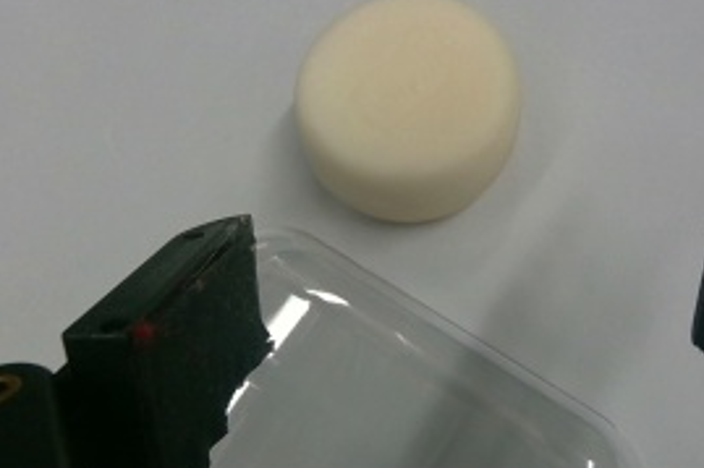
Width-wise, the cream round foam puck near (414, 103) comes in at 6.3 cm.
